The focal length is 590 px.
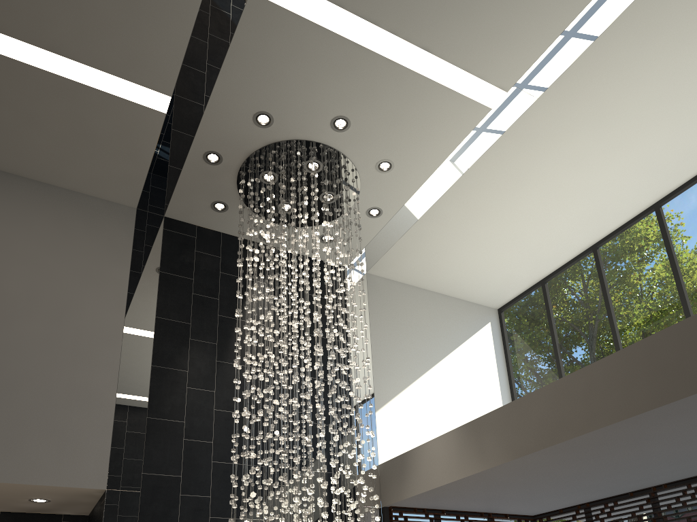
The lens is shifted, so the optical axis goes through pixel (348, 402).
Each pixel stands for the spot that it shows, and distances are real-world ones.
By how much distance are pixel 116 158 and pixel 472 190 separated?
3690 millimetres

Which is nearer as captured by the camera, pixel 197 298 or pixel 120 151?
pixel 120 151

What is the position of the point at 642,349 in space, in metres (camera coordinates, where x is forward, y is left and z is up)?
(4.03, -2.02, 0.36)

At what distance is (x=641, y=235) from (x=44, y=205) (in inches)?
259

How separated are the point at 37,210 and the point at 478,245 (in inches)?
196

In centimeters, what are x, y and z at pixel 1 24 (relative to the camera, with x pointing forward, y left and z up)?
(447, 265, 288)

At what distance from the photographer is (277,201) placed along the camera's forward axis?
6.43 meters

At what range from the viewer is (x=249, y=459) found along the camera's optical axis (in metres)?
6.08

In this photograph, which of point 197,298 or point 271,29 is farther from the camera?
point 197,298

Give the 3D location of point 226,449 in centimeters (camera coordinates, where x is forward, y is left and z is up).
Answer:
(600, 125, -49)

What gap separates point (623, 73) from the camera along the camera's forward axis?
511 centimetres

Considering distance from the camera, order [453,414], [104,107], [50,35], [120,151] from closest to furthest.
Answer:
[50,35], [104,107], [120,151], [453,414]

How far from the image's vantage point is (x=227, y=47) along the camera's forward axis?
15.5 ft

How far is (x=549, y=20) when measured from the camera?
15.2ft

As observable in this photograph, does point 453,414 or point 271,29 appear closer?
point 271,29

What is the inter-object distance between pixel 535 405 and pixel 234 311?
349 centimetres

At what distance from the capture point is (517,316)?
850 cm

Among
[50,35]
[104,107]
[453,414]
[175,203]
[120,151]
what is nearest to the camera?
[50,35]

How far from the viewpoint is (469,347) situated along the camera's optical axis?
27.2 ft

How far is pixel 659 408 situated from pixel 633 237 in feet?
12.8

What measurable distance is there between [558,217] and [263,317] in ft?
12.8

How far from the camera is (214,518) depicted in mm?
5698

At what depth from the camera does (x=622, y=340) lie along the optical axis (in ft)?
22.6
